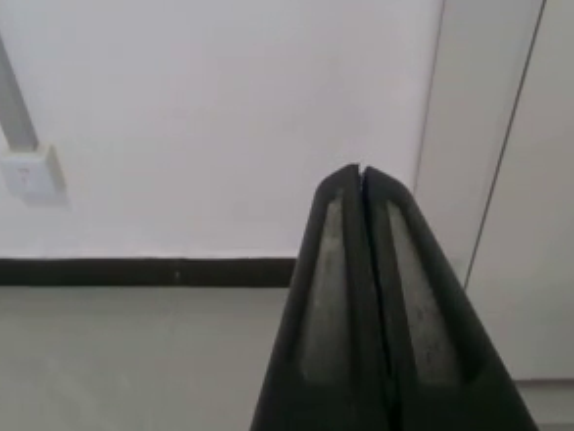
Of the surface at (x=191, y=335) and the surface at (x=339, y=2), the camera is farther from the surface at (x=191, y=335).
The distance between the lens and the surface at (x=561, y=112) is 50.0 cm.
The camera's distance to the surface at (x=73, y=42) comes out to 77.4 cm.
Comparing the surface at (x=224, y=351) with the surface at (x=59, y=110), the nearer to the camera is the surface at (x=59, y=110).
Going straight from the surface at (x=561, y=112) to the surface at (x=224, y=351) covers 65.3 cm.
The picture puts the surface at (x=200, y=290) at a depth of 107.0 cm.
Measured in 3D, the distance from the surface at (x=200, y=290) to the surface at (x=59, y=110) is 37.6 cm.
